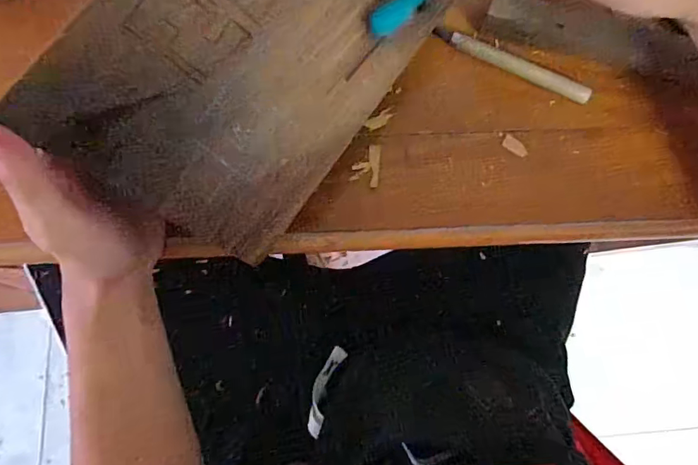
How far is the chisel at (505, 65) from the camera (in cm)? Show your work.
Edges: (435, 31), (590, 99)
Physical size ≈ 12.1 cm
Apparent size = sqrt((590 - 435)^2 + (99 - 31)^2) = 169 px
Focal length ≈ 470 px
Distance = focal length * physical size / apparent size = 470 * 12.1 / 169 = 33.7 cm
